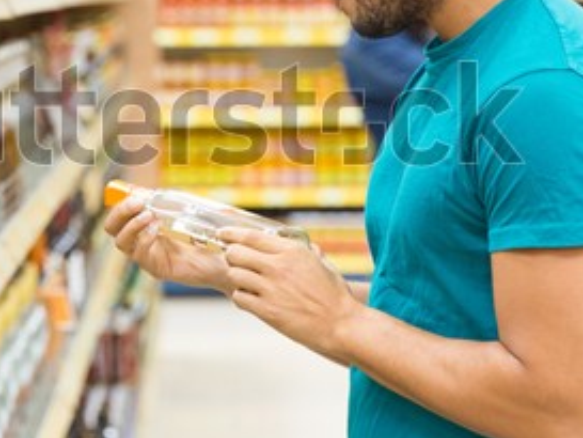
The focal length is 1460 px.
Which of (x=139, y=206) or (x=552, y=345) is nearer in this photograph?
(x=552, y=345)

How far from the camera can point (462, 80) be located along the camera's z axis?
1.72 meters

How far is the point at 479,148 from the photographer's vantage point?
1.62 meters

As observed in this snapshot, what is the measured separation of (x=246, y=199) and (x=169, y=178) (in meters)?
0.45

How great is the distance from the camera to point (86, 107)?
15.2ft

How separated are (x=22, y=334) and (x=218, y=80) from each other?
5.01 m

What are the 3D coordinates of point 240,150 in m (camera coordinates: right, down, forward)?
(-0.29, -0.39, 8.29)

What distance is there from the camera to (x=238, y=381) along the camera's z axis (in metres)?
6.61

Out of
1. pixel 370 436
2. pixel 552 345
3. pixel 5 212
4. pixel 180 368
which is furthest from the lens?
pixel 180 368

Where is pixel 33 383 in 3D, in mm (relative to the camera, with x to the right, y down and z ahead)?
(-595, 380, 3353)

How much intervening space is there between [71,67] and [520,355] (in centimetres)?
291

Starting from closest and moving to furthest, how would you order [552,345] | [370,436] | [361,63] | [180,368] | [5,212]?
1. [552,345]
2. [370,436]
3. [5,212]
4. [361,63]
5. [180,368]

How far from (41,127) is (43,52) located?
28cm

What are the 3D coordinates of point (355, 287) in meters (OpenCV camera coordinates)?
(0.09, 0.10, 2.11)

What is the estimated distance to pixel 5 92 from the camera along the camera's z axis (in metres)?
3.11

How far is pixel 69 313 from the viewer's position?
3812 mm

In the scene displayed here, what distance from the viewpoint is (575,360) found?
5.11 ft

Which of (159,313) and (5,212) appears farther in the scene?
(159,313)

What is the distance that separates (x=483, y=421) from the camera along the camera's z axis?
5.40ft

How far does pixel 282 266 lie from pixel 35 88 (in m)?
2.06

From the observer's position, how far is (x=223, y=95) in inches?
315

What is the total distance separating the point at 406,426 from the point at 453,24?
49cm

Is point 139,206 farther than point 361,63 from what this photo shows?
No
